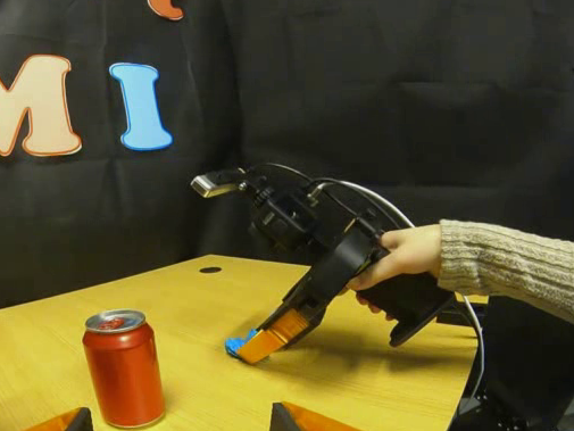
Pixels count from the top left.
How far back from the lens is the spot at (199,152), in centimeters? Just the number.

97.5

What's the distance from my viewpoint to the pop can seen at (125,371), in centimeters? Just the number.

21.7

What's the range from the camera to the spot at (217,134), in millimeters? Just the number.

1028

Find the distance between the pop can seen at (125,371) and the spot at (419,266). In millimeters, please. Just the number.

258

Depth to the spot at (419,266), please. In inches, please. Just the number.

12.0

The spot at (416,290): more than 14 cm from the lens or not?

Yep.

